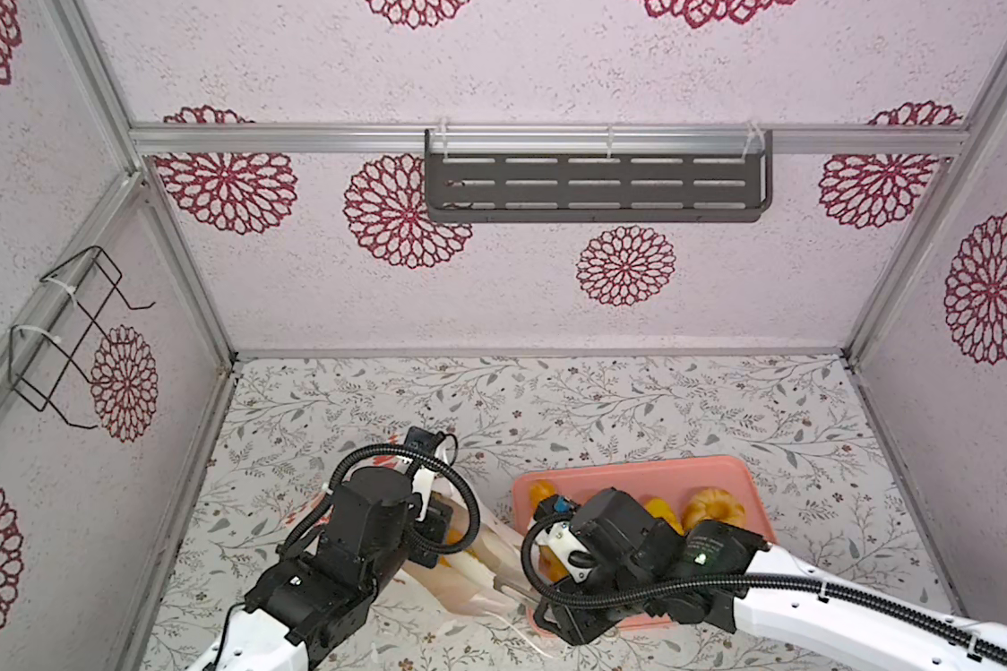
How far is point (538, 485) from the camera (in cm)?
102.2
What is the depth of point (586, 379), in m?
1.212
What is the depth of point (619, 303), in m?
1.214
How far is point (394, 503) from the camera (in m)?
0.580
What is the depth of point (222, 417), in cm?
116.5
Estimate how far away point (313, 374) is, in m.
1.217
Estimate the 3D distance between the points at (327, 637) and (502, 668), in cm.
39.2
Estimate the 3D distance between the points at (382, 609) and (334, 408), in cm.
39.4
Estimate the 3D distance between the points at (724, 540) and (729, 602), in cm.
5.6
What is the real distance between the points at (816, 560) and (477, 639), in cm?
50.7
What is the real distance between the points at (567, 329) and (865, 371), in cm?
57.9
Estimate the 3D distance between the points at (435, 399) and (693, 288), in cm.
50.0
